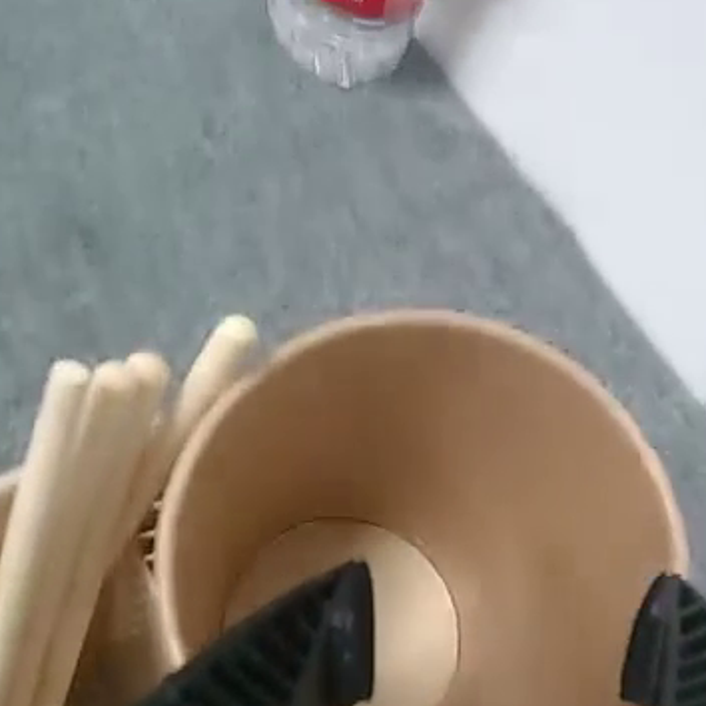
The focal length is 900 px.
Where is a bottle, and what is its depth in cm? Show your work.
Location: (344, 20)
Opposite edges: (274, 28), (413, 28)
Apparent size = 413 − 274 = 139 px
Actual size ≈ 6.0 cm
Depth = focal length × actual size ÷ apparent size = 900 × 6.0 ÷ 139 = 38.8 cm
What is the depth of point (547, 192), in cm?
39.8
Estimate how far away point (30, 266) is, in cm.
32.0
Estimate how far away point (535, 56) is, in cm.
36.9
